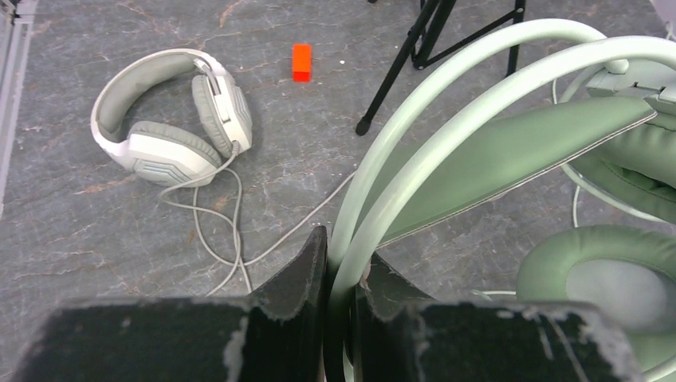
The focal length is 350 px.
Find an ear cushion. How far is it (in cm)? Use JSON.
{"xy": [147, 127], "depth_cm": 38.3}
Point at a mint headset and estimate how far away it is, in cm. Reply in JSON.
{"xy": [625, 250], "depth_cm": 18.9}
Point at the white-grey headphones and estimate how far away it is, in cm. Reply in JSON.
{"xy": [160, 151], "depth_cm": 37.6}
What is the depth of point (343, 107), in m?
0.526
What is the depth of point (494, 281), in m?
0.464
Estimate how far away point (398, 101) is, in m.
0.540
